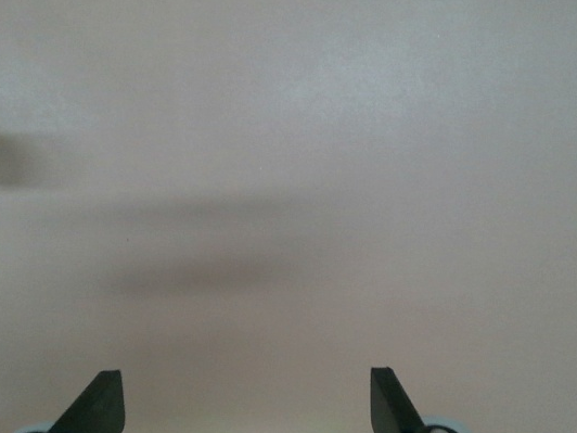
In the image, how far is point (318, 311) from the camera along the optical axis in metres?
0.630

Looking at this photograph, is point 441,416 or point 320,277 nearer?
point 320,277

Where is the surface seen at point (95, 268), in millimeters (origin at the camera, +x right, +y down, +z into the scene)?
(-292, 79, 624)

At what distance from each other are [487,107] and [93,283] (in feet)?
2.030

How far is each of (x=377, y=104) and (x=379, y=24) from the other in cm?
10.1

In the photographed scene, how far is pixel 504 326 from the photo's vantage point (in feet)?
2.065

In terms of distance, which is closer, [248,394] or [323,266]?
[323,266]

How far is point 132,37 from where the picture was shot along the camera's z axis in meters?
0.559

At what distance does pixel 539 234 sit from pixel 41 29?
747 millimetres

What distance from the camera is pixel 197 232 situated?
0.610 meters

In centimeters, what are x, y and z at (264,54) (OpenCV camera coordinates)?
(-3.3, -21.5, 56.1)

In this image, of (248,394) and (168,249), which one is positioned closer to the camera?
(168,249)

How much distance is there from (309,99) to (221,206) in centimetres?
19.3

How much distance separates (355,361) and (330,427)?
0.122 metres

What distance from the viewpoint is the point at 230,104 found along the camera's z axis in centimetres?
57.4

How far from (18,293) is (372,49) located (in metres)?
0.635

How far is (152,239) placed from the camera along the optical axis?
2.011ft

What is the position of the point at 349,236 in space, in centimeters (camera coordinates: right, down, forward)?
(8.8, 2.8, 60.7)

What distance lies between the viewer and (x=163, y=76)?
568 millimetres

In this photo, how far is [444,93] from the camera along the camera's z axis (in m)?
0.567

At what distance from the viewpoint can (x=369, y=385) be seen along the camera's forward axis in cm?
65.2

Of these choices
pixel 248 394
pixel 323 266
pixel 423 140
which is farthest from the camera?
pixel 248 394

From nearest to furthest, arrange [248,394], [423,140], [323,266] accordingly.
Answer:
1. [423,140]
2. [323,266]
3. [248,394]
